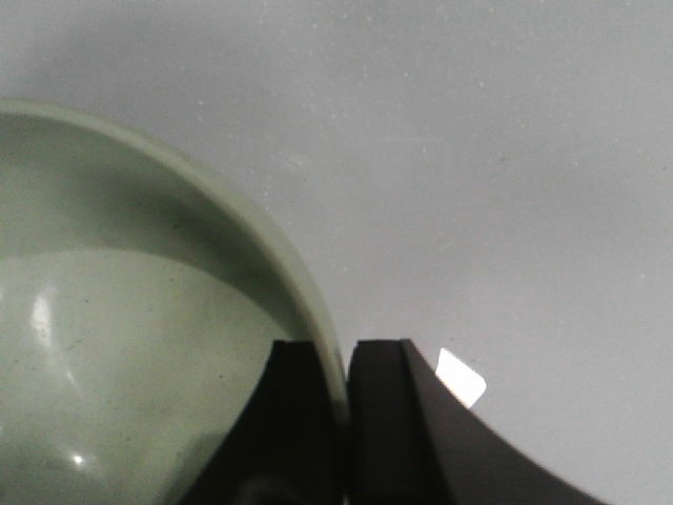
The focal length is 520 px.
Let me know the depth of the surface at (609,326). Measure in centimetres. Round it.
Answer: 16 cm
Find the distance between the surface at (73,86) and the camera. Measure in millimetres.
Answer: 170 mm
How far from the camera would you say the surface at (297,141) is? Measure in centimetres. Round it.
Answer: 16 cm
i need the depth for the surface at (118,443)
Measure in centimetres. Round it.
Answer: 16 cm
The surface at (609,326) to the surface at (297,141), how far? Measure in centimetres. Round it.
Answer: 11 cm
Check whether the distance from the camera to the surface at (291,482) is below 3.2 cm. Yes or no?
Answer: no
